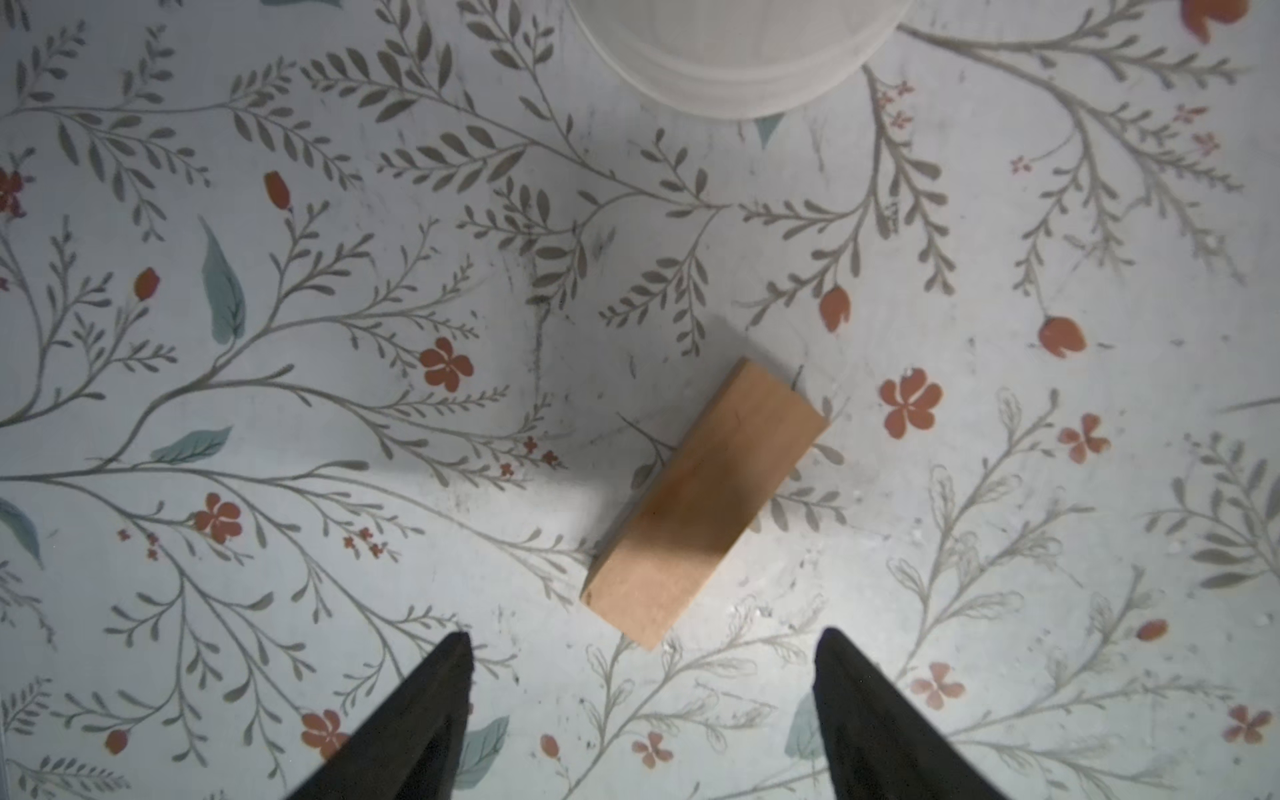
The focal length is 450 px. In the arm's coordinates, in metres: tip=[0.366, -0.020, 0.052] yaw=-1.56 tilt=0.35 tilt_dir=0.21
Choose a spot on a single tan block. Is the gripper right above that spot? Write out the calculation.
Single tan block: at (707, 504)
Spot straight below the gripper: (646, 590)
Error right in the picture ≈ 0.016 m
Error up in the picture ≈ 0.023 m
Picture right, in the arm's axes = (cos(yaw), sin(yaw)) = (cos(-1.56), sin(-1.56)) = (0.011, -1.000)
Picture up, in the arm's axes = (-sin(yaw), cos(yaw)) = (1.000, 0.011)
Move = error right × picture right + error up × picture up = 0.016 × (0.011, -1.000) + 0.023 × (1.000, 0.011) = (0.023, -0.016) m
Goal = tip + move = (0.366, -0.020) + (0.023, -0.016) = (0.389, -0.036) m
Length of the move = √(0.023² + (-0.016)²) = 0.028 m
Lined up (within 0.02 m)? 0.028 ≥ 0.02, so no
